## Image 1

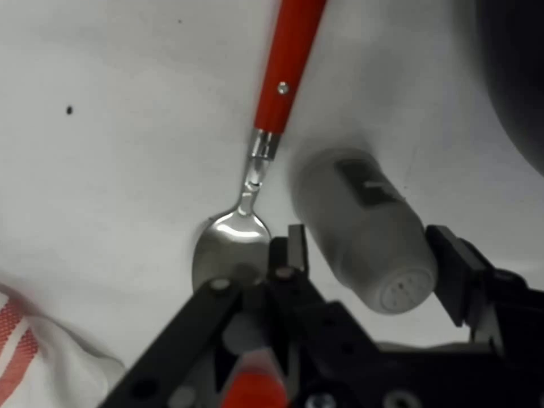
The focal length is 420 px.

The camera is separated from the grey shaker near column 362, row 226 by 151 mm.
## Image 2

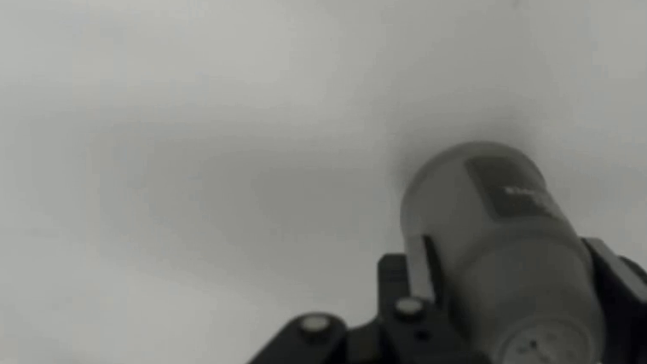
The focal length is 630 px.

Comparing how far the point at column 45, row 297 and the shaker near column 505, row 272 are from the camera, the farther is the point at column 45, row 297.
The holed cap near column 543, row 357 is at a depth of 123 mm.
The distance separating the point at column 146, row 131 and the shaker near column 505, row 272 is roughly 110 mm.
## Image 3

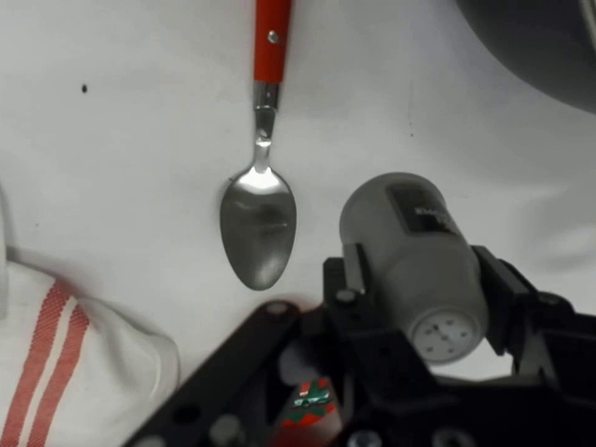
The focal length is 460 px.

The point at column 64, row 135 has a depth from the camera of 214 mm.
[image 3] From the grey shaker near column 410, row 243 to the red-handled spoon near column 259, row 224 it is 120 mm.
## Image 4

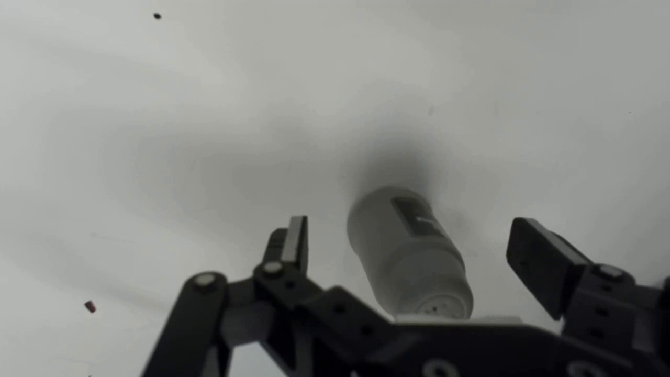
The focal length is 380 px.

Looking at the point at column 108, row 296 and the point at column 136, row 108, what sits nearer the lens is the point at column 136, row 108.
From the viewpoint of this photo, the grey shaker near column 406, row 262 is 135 mm away.
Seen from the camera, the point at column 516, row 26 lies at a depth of 159 mm.
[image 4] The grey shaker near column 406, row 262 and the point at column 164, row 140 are 113 mm apart.
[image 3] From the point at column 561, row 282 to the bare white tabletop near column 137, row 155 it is 283 mm.
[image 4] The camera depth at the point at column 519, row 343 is 91 mm.
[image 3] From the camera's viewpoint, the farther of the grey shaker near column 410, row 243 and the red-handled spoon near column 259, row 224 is the red-handled spoon.
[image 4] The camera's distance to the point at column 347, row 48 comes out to 156 mm.
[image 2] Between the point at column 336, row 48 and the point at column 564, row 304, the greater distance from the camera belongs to the point at column 336, row 48.
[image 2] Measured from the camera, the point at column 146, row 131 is 184 mm away.
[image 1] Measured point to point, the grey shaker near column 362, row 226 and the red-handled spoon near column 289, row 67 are 69 mm apart.
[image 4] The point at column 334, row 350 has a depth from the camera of 87 mm.
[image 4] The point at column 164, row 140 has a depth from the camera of 165 mm.
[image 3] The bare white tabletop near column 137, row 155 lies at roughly 223 mm from the camera.
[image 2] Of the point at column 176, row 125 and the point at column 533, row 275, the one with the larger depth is the point at column 176, row 125.
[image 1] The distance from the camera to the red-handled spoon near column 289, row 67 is 163 mm.
